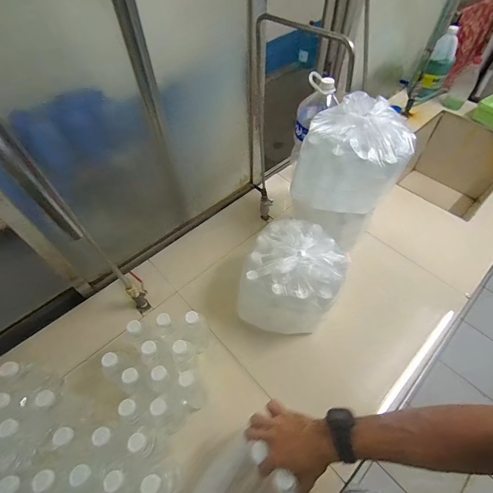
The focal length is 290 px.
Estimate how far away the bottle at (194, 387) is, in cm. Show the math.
Edges: (184, 370), (199, 409)
Actual size ~ 8.8 cm
Apparent size = sqrt((199 - 184)**2 + (409 - 370)**2) = 42 px
Depth = focal length * actual size / apparent size = 290 * 8.8 / 42 = 60.8 cm
